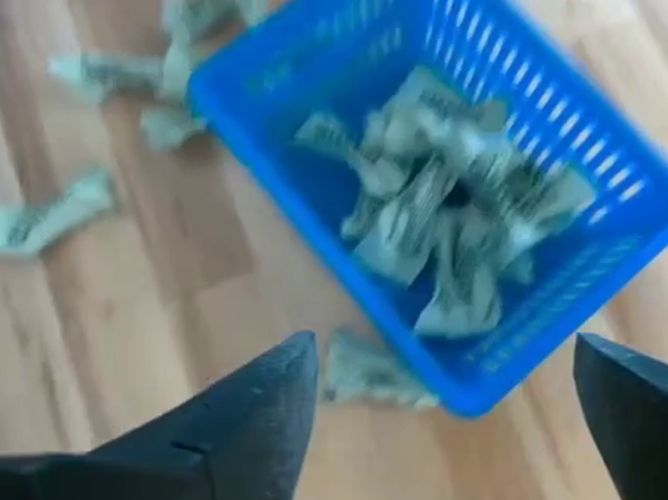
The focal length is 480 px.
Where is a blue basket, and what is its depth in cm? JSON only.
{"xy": [328, 58], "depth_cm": 19.9}
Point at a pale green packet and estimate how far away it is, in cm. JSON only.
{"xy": [18, 229], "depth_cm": 20.6}
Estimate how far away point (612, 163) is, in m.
0.182
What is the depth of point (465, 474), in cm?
20.0
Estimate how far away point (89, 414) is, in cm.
20.0
